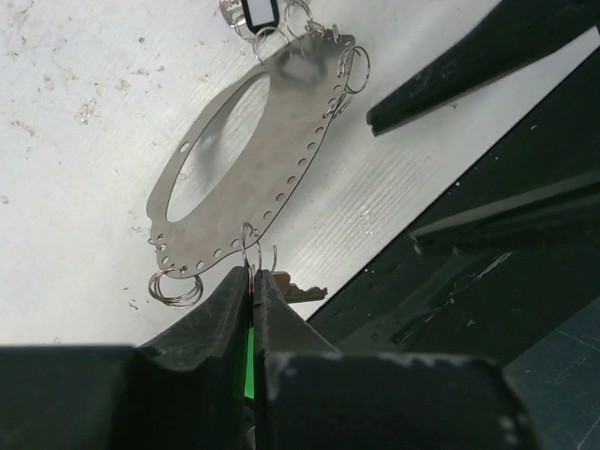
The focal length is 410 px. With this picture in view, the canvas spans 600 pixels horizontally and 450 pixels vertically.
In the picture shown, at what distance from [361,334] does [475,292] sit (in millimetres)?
89

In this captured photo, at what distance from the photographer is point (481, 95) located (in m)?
0.271

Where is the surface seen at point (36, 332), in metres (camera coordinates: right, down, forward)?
(-0.229, 0.093, 0.331)

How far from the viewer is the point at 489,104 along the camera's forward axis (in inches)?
10.72

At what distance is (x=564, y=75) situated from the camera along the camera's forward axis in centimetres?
26.6

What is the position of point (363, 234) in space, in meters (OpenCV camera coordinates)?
(0.045, 0.007, 0.299)

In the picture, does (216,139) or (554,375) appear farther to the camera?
(554,375)

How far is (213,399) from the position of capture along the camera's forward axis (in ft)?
0.205

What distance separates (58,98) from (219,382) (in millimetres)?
288

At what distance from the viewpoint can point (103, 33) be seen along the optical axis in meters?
0.266

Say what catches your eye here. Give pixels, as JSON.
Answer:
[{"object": "black-headed key", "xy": [261, 12]}, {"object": "keyring", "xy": [289, 141]}]

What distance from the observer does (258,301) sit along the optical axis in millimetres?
112

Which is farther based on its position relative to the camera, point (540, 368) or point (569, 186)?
point (540, 368)

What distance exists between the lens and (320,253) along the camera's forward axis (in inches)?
11.93

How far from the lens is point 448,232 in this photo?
0.129 m

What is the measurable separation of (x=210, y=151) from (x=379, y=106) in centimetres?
17.8

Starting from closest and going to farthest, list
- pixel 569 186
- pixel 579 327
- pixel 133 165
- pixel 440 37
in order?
pixel 569 186
pixel 440 37
pixel 133 165
pixel 579 327

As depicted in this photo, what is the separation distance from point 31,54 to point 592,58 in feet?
1.213
